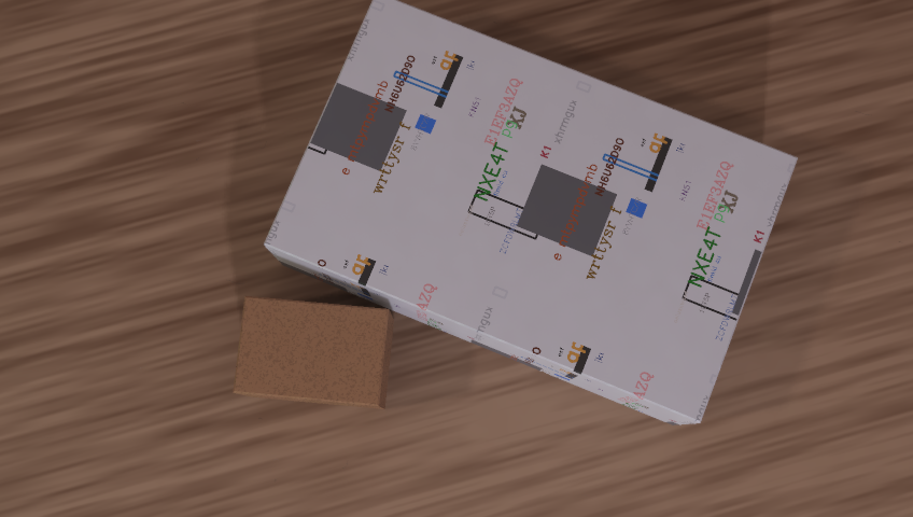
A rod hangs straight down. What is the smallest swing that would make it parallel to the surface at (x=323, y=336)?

About 90 deg

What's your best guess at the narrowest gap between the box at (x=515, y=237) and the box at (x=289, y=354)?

About 4 millimetres

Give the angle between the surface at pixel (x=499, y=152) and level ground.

About 0 deg

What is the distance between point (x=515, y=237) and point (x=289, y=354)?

About 112 millimetres

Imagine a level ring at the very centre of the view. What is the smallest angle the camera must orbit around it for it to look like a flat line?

About 81 deg

